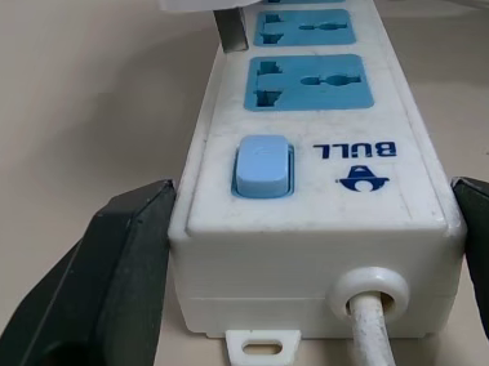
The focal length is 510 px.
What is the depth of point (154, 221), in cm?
8.7
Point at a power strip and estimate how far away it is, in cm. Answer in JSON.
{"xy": [316, 202], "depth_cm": 9.8}
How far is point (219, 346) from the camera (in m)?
0.112
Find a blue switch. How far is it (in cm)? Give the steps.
Pixel: (265, 155)
Edge pixels: (235, 166), (292, 166)
Size in pixels = 292 - 235 = 57 px
Physical size ≈ 1.1 cm
Depth = focal length * physical size / size in pixels = 510 * 1.1 / 57 = 9.8 cm
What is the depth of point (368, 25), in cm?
17.0
